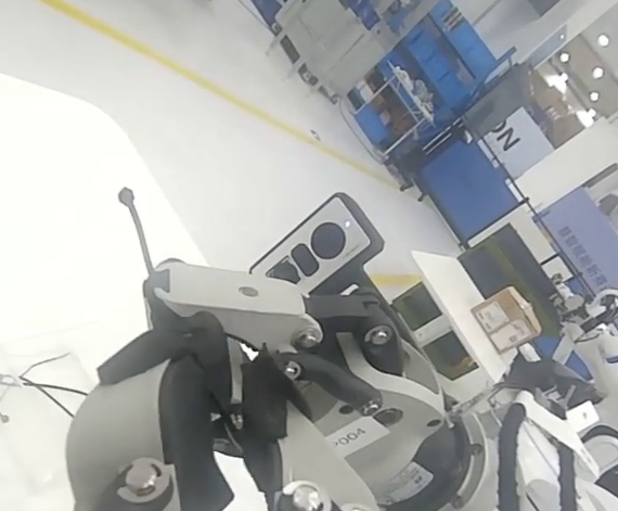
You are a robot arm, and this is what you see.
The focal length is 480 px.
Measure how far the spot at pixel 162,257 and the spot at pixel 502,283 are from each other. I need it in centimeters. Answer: Close to 254.6 centimeters.
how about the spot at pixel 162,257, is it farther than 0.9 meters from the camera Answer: No
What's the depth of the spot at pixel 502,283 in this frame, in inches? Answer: 110.2 inches or so.
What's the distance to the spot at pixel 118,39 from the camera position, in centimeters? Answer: Close to 263.2 centimeters.
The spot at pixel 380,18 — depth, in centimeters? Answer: 553.1 centimeters, roughly.
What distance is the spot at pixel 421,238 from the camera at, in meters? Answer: Roughly 5.160 meters.
